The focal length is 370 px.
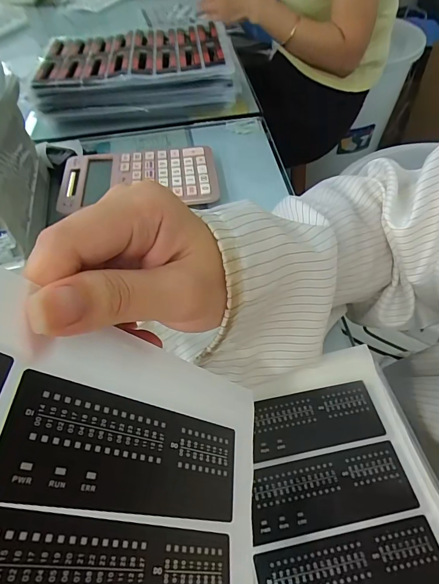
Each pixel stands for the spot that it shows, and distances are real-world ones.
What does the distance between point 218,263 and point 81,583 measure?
0.384 feet

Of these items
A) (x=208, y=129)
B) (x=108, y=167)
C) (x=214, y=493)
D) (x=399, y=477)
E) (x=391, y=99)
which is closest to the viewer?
(x=214, y=493)

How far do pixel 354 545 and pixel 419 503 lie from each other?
0.144 ft

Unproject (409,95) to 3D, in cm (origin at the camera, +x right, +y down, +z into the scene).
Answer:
(72.2, -74.9, 139.4)

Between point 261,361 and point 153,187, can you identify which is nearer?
point 153,187

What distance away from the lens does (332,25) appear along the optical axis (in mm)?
736

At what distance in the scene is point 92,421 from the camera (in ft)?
0.403

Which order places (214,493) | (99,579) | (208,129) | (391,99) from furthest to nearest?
(391,99)
(208,129)
(214,493)
(99,579)

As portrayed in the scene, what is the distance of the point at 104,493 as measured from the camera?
0.117m

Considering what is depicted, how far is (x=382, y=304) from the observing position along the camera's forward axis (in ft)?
1.024

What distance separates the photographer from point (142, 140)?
51.9 centimetres

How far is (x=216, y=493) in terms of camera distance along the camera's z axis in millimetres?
148

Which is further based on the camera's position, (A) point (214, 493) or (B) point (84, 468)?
(A) point (214, 493)

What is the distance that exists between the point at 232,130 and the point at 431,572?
0.498m

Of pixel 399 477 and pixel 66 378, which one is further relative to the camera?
pixel 399 477

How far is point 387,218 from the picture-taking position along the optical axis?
276mm

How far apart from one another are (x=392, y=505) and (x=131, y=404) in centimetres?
16.0

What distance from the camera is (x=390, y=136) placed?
4.939 ft

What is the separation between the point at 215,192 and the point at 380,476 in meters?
0.309

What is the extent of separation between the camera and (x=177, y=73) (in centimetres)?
49.3

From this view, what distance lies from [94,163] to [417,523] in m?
0.469

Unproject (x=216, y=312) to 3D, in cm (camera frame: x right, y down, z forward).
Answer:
(-0.1, 0.9, 16.5)

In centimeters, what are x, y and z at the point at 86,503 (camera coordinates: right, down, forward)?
(-4.1, 6.5, 11.2)
